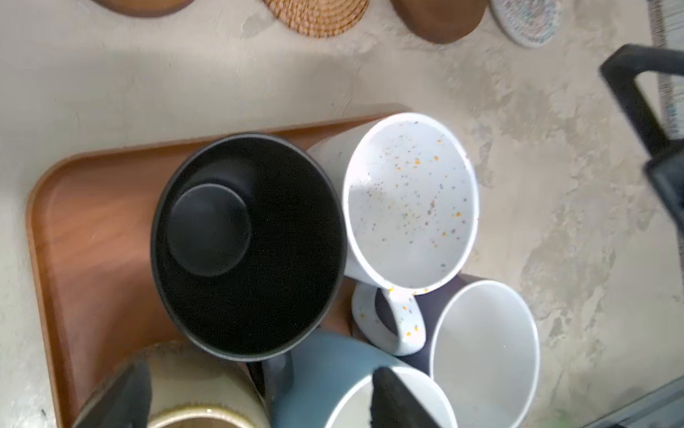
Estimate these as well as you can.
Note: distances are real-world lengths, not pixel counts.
The point at (519, 224) and the point at (553, 228) sit about 1.9 inches from each other.
The point at (498, 199) and the point at (188, 226) sit about 11.7 inches from each other.
The point at (21, 62) and the point at (638, 101) sit about 13.3 inches from each other.
The image puts the point at (519, 224) at a depth of 16.0 inches.
The range from the camera to the point at (21, 62) is 6.9 inches.
